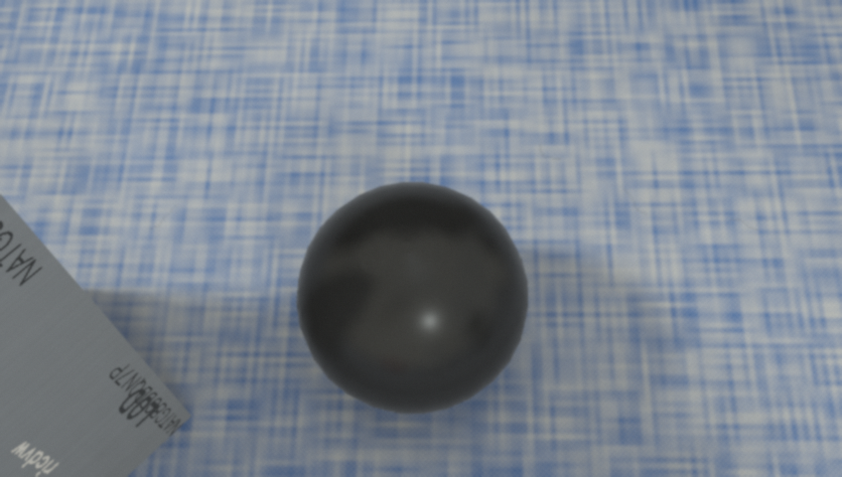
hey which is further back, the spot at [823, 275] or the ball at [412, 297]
spot at [823, 275]
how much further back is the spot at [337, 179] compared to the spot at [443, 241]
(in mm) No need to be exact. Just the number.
85
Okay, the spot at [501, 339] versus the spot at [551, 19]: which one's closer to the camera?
spot at [501, 339]
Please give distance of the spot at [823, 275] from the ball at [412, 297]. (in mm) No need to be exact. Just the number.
148
